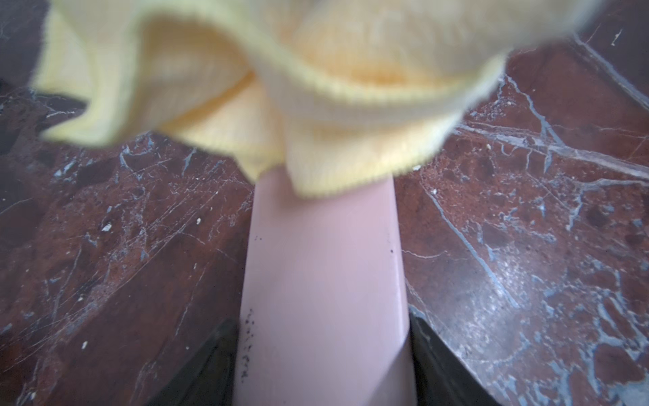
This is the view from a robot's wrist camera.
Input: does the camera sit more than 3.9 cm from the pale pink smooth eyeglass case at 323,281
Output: Yes.
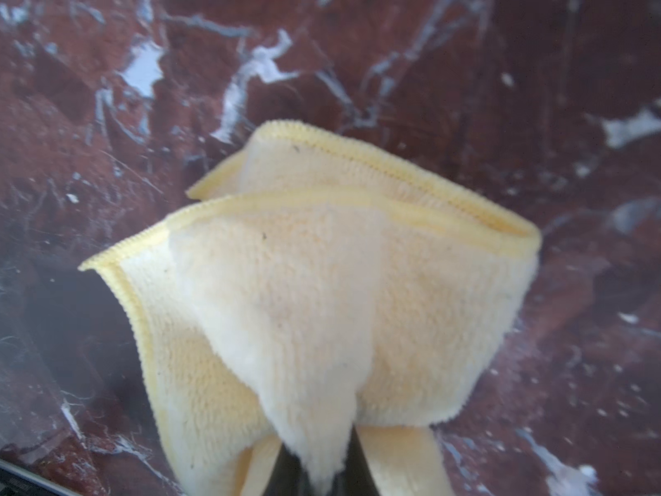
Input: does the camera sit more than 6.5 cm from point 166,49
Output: Yes.
